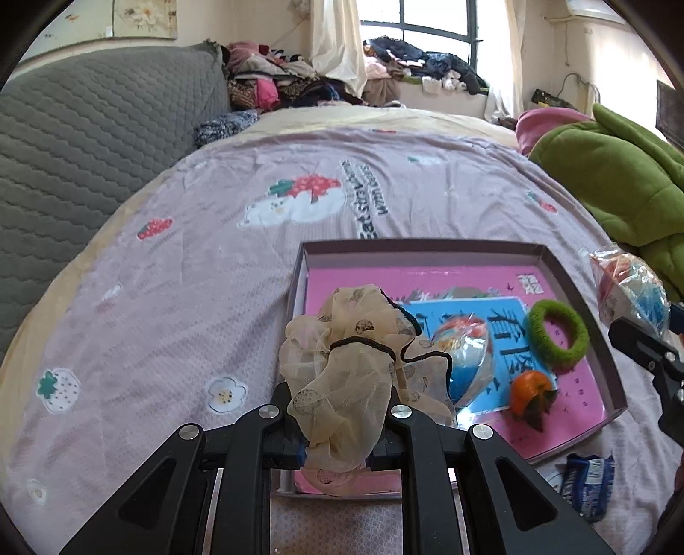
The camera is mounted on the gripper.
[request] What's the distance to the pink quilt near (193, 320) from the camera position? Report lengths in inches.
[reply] 8.9 in.
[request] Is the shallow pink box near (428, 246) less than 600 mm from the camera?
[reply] Yes
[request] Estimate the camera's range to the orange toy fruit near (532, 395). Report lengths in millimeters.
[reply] About 138 mm.
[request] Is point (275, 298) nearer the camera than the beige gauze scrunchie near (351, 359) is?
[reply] No
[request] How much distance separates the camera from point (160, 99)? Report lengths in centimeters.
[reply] About 59.7 cm.
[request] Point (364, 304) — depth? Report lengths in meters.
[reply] About 0.103 m.
